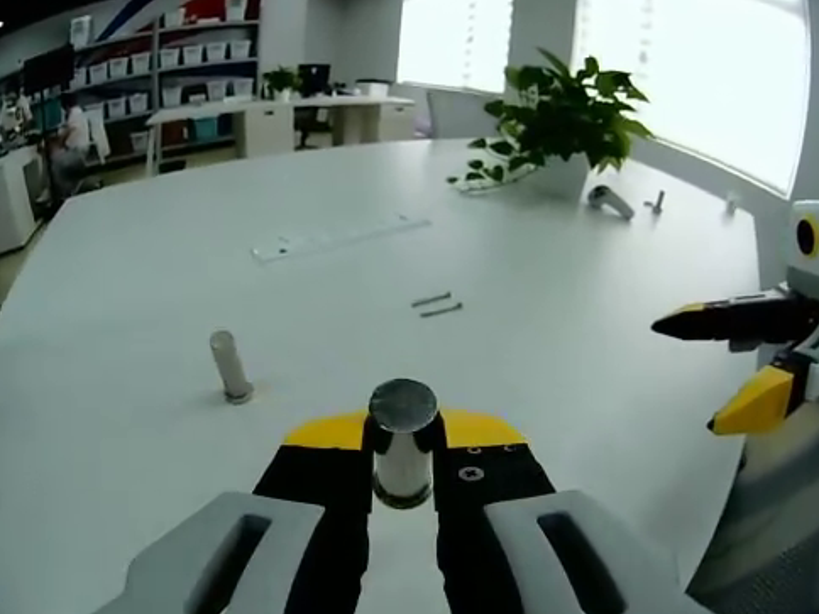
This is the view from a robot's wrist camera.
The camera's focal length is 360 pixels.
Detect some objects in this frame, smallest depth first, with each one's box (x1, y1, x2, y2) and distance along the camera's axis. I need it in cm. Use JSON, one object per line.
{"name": "green potted plant", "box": [448, 49, 653, 201], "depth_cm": 71.2}
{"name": "white desk", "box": [146, 96, 415, 176], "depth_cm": 253.2}
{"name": "green potted plant", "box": [262, 66, 300, 101], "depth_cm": 284.3}
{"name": "white plastic bin", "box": [132, 52, 151, 74], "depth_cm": 325.5}
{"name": "white plastic bin", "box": [105, 96, 127, 120], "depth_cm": 330.8}
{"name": "white plastic bin", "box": [183, 44, 203, 66], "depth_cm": 356.8}
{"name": "white plastic bin", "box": [232, 78, 254, 100], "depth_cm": 419.1}

